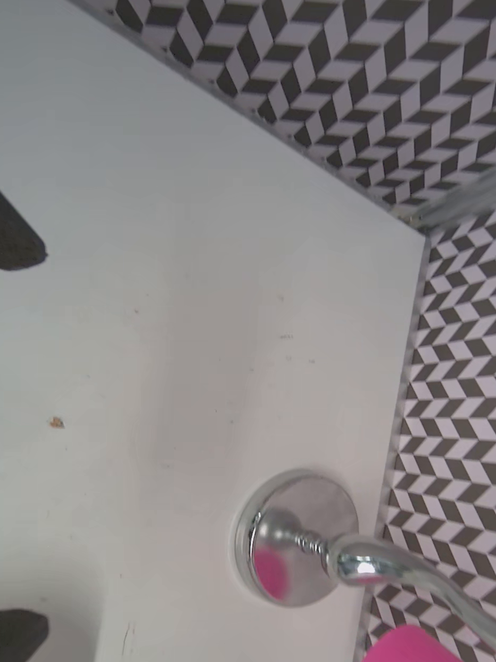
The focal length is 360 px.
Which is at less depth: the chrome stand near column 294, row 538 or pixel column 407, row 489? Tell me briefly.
the chrome stand near column 294, row 538
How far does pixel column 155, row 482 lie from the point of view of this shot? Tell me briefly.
Somewhere near 30.6 cm.
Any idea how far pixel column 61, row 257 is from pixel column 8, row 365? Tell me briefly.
Close to 9.7 cm.
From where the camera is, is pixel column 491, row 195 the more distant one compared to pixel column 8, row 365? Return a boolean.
True
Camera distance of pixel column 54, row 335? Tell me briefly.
Roughly 29.4 cm from the viewpoint.
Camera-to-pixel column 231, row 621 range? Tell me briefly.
Depth: 31.1 cm.
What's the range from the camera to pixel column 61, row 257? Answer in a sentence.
Pixel column 61, row 257 sits about 31.3 cm away.
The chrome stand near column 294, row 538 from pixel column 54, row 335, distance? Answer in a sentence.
I'd say 29.4 cm.
